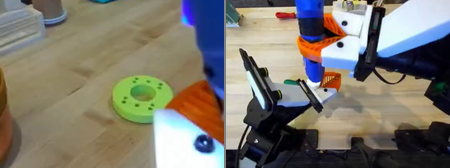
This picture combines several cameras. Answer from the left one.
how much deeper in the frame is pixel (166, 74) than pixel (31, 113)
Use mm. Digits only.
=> 71
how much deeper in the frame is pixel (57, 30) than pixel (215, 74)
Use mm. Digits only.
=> 498
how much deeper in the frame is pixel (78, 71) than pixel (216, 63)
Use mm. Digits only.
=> 391
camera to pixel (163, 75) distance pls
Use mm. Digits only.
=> 479
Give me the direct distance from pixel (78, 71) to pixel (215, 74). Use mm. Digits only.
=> 398
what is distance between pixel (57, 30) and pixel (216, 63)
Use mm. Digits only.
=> 533
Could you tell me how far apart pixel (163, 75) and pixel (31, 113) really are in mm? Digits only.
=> 215
